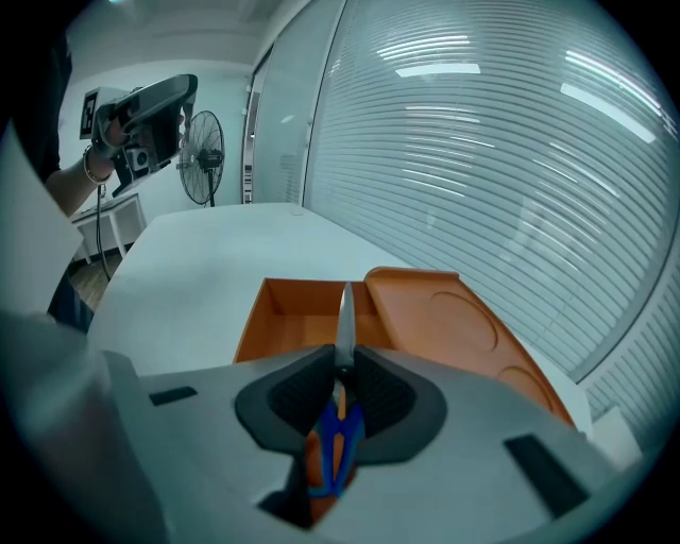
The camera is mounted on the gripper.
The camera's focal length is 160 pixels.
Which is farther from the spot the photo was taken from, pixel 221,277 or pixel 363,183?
pixel 363,183
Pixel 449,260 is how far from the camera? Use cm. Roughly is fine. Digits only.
35
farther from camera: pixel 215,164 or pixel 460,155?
pixel 215,164
